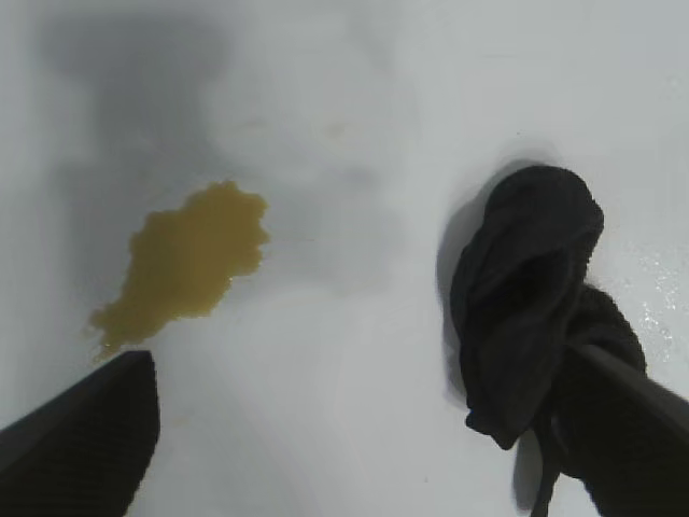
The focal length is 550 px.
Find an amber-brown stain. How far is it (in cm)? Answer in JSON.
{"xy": [190, 250], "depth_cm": 28.2}
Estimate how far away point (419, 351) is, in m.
0.263
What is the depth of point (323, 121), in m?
0.266
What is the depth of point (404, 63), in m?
0.257
